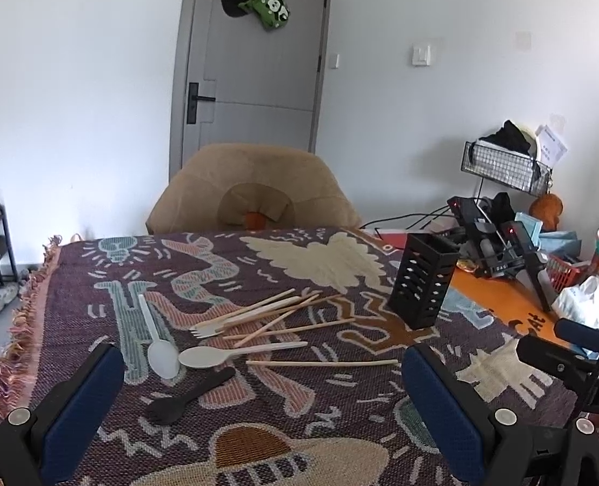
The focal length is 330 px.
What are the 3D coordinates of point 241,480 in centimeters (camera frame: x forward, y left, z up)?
(21.2, 4.0, -18.9)

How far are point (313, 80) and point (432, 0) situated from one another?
944mm

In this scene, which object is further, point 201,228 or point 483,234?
point 201,228

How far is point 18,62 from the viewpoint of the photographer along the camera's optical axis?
104.7 centimetres

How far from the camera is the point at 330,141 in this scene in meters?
1.84

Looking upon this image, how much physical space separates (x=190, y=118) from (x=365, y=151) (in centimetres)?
92.9

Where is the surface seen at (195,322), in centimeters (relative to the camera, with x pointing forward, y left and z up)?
(39.7, 12.9, -10.0)

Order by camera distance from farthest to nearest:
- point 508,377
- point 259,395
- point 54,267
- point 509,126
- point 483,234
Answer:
1. point 509,126
2. point 483,234
3. point 54,267
4. point 508,377
5. point 259,395

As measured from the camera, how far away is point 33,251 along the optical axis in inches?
58.39

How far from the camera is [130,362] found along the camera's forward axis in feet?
1.00

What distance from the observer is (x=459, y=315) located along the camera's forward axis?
50.0 cm

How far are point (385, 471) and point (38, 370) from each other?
14.11 inches

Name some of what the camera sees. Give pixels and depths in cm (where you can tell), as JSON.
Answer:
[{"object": "black spoon", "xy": [178, 405], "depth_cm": 27.3}, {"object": "black slotted utensil holder", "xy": [421, 286], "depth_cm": 43.7}, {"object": "beige spoon", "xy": [205, 357], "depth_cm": 33.4}, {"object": "tan chair", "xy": [253, 197], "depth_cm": 90.0}, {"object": "clear white spoon", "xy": [161, 356]}]

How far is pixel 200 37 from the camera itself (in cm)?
145.7

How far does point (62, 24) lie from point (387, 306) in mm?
1879

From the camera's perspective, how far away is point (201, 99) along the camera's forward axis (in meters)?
1.61

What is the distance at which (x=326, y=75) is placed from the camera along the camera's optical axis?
5.912 feet

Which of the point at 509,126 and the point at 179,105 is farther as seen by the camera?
the point at 179,105
